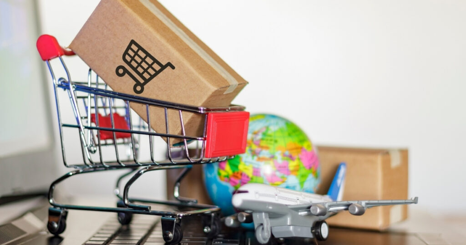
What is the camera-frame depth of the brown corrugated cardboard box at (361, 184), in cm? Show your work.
Edges: (166, 181), (408, 190)
Actual size parallel to the image plane ~ 15.5 cm
Size in pixels = sqrt((408 - 166)**2 + (190 - 181)**2) = 242 px
Focal length ~ 940 px
Depth = focal length * actual size / size in pixels = 940 * 15.5 / 242 = 60.2 cm
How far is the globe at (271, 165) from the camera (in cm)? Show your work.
Edges: (203, 180), (316, 151)
Actual size parallel to the image plane ~ 7.1 cm
Size in pixels = sqrt((316 - 203)**2 + (180 - 151)**2) = 117 px
Depth = focal length * actual size / size in pixels = 940 * 7.1 / 117 = 57.0 cm
